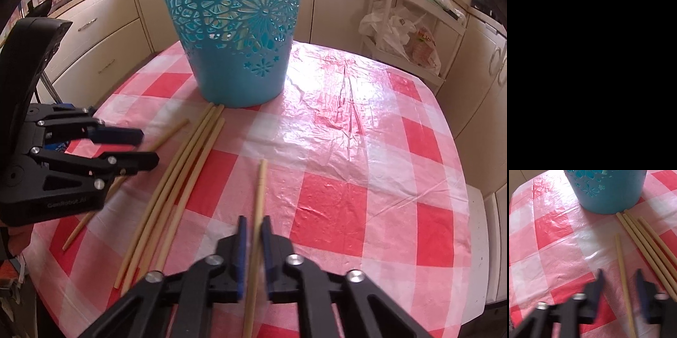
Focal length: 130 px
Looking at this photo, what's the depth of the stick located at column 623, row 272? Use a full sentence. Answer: The stick located at column 623, row 272 appears at a camera distance of 12.9 centimetres.
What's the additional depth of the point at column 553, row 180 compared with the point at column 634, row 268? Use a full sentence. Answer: With the point at column 634, row 268 set to zero depth, the point at column 553, row 180 sits at 9.0 centimetres.
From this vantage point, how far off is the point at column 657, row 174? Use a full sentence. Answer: The z-distance from the camera to the point at column 657, row 174 is 17.5 centimetres.
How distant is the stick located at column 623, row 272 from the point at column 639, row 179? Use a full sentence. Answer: As the crow flies, the point at column 639, row 179 to the stick located at column 623, row 272 is 10.5 centimetres.
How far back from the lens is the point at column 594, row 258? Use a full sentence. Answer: From where the picture was taken, the point at column 594, row 258 is about 14.1 centimetres away.
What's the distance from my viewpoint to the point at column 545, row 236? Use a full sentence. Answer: Relative to the camera, the point at column 545, row 236 sits at a depth of 16.6 centimetres.
